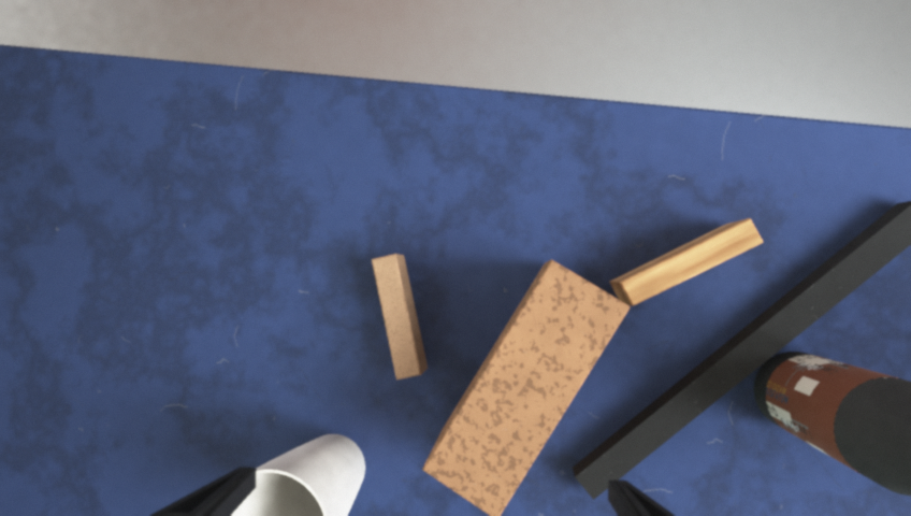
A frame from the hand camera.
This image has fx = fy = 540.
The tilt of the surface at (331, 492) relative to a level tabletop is 86°.
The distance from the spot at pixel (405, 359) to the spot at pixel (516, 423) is 7.9 centimetres.
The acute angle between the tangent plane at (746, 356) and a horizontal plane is 0°.
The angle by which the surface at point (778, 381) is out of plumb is 0°.
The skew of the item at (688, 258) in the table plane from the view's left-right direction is 27°.
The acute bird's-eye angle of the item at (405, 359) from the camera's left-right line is 78°.
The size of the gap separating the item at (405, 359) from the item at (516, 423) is 2.6 centimetres.
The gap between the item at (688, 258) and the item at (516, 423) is 0.6 centimetres.
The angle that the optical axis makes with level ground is 83°.
